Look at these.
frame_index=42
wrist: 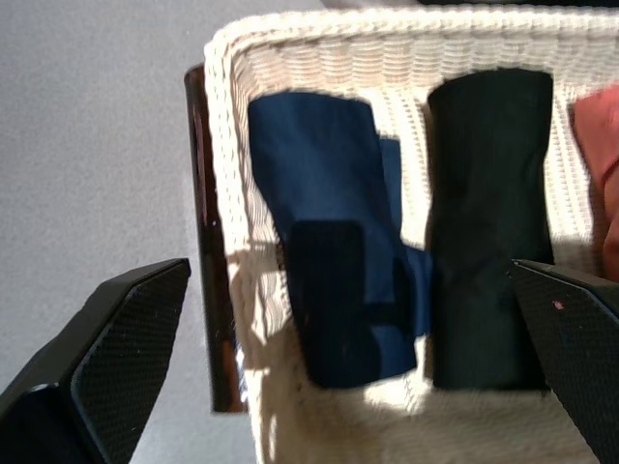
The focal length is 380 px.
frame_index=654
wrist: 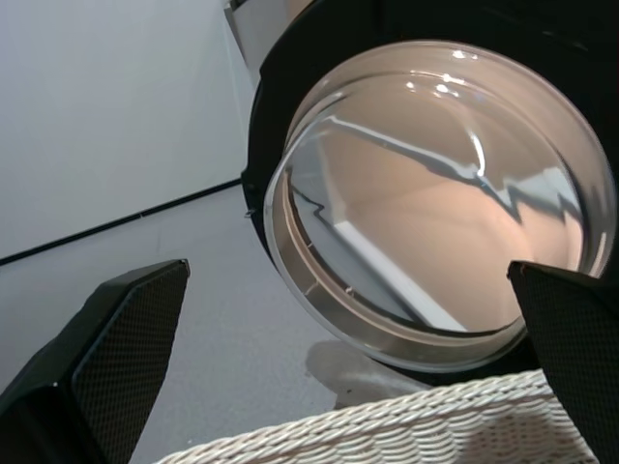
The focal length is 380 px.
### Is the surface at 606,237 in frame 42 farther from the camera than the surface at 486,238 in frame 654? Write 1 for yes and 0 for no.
1

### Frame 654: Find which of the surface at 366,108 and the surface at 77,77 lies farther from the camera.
The surface at 77,77

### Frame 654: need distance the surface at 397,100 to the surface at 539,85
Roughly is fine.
9cm

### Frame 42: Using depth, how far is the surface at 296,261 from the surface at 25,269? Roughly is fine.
23cm

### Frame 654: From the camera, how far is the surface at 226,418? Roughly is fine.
76cm

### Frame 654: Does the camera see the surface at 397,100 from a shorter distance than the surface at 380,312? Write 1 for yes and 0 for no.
1

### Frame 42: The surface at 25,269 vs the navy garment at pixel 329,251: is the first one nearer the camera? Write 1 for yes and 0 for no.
0

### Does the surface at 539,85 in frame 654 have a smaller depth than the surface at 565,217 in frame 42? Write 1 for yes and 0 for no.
1

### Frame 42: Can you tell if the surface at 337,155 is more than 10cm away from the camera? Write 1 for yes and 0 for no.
1

